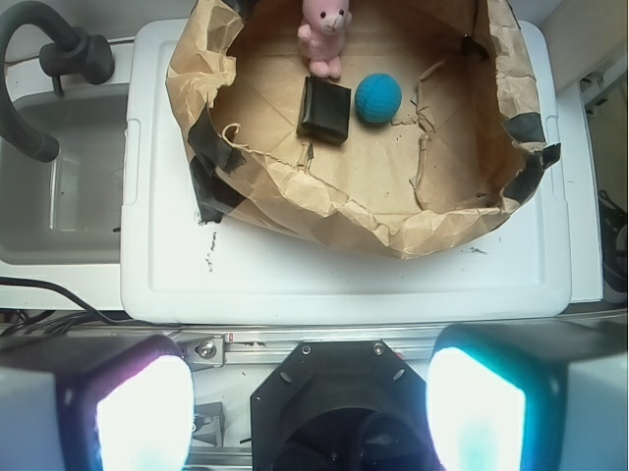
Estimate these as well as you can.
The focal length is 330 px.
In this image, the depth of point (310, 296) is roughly 251 mm.
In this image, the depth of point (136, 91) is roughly 265 mm.
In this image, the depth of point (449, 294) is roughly 252 mm.
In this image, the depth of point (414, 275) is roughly 252 mm.
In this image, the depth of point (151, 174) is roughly 260 mm.
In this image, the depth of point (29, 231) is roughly 273 mm.
